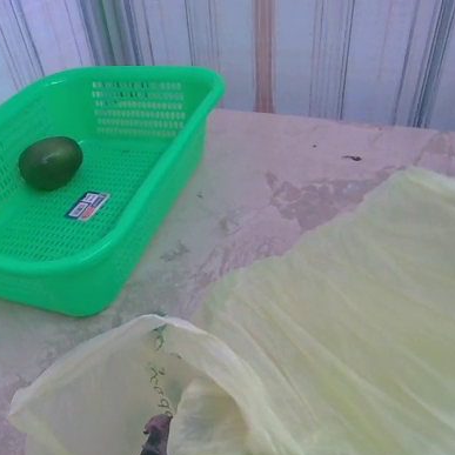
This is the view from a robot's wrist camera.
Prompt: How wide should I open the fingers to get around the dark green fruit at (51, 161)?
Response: 8 centimeters

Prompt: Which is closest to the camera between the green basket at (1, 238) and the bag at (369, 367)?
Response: the bag

